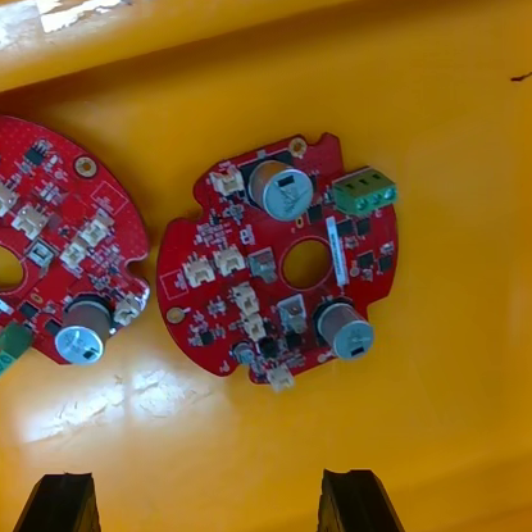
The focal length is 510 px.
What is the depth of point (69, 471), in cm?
21.9
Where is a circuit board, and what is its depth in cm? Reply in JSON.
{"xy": [224, 286], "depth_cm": 17.4}
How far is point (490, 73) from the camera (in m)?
0.17
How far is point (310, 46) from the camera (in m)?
0.16
